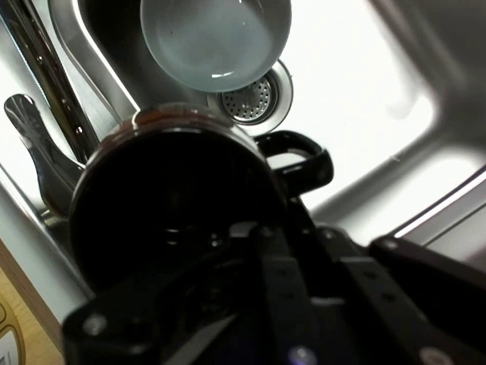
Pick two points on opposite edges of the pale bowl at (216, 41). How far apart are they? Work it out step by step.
True size ≈ 16.7 cm
Edge pixels: (147, 46), (284, 46)
Size in the image = 284 - 147 = 137 px
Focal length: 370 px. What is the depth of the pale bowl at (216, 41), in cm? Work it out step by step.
Depth = focal length · true size / size in the image = 370 · 16.7 / 137 = 45.1 cm
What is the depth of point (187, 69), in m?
0.482
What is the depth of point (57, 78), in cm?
30.0
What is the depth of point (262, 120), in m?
0.507
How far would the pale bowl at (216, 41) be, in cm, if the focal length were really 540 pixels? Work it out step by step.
Depth = focal length · true size / size in the image = 540 · 16.7 / 137 = 65.8 cm
